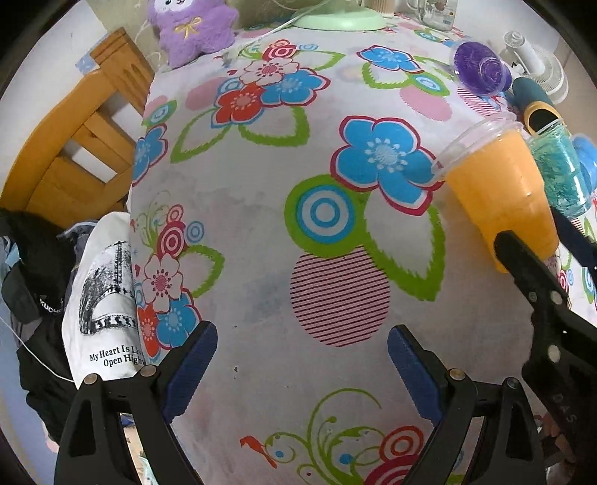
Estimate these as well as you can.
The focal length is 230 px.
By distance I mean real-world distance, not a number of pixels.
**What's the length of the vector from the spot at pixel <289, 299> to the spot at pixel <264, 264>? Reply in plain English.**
Roughly 3 cm in a straight line.

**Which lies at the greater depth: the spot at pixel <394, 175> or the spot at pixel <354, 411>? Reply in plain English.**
I'd go with the spot at pixel <394, 175>.

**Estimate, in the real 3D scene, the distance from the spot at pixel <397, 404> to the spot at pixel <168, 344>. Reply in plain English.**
I'd say 16 cm.

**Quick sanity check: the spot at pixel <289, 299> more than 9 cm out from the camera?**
Yes

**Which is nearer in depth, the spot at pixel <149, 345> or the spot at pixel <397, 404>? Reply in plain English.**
The closer one is the spot at pixel <397, 404>.

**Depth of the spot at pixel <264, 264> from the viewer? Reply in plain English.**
It's about 14 cm away.

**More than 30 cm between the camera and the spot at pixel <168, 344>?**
No

